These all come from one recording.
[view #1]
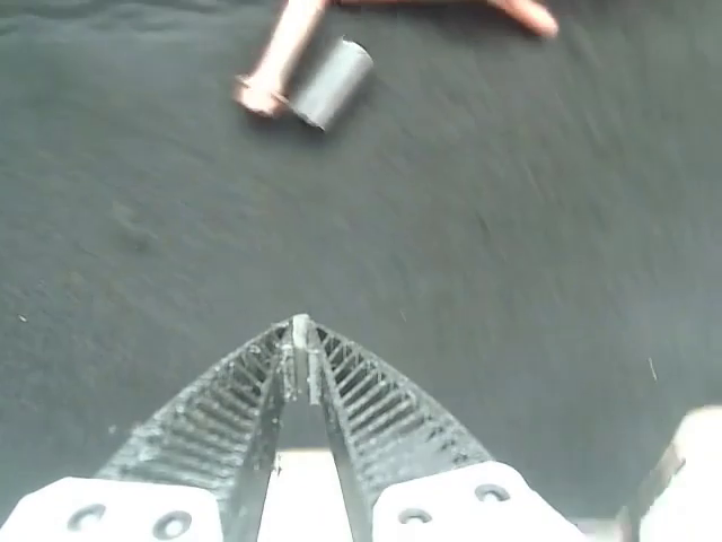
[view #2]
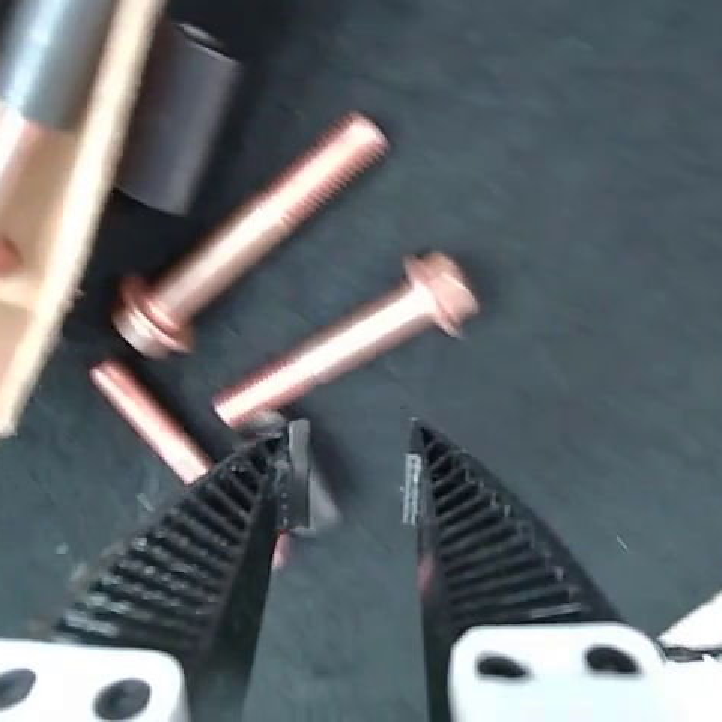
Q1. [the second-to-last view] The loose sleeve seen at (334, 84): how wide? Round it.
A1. 2 centimeters.

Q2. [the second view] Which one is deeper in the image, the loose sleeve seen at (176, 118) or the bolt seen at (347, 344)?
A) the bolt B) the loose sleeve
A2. A

